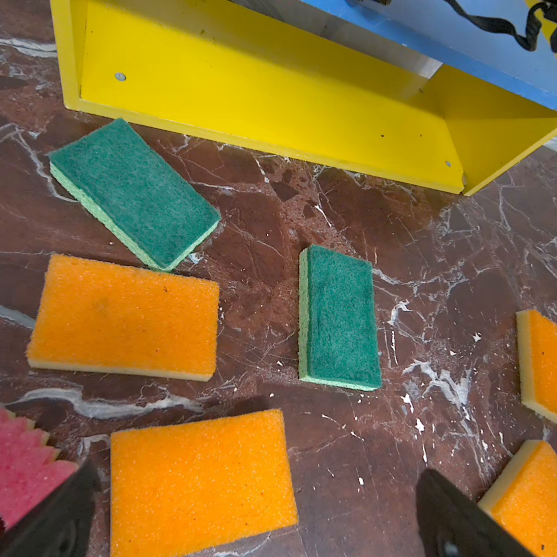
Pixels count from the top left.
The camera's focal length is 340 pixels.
Q: Suppose you stand behind the camera facing the same way. Which shoulder, left or right, is the green sponge located at (128,188) closer to?
A: left
Q: If y counts upward from the bottom of the image, does max(y of the green sponge located at (128,188), y of the orange sponge located at (202,488)) equal the y of the green sponge located at (128,188)?
A: yes
Q: To slide the green sponge located at (128,188) toward the centre of the photo, which side of it should you push on, left or right?
A: left
Q: Where should a text box go to avoid covering the blue board located at (424,26), left or right?
A: left
